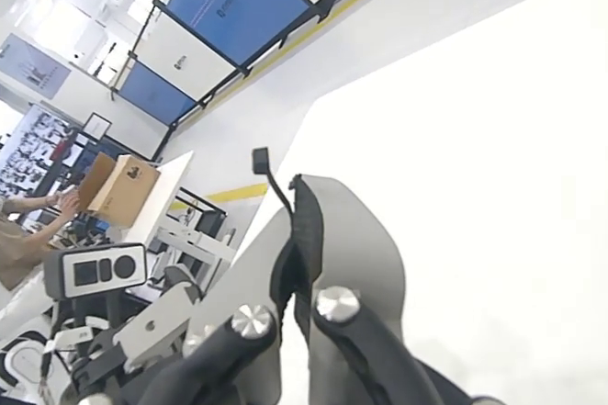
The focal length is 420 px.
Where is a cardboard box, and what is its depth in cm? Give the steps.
Position in the image: (131, 182)
Edges: (107, 220), (142, 161)
Span in the image = √((142 - 107)² + (220 - 161)²) = 69 px
True span ≈ 27.6 cm
Depth = focal length · true span / span in the image = 420 · 27.6 / 69 = 168.0 cm
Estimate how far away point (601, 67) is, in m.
0.33
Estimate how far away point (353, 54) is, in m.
2.25
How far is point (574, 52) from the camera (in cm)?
36.0
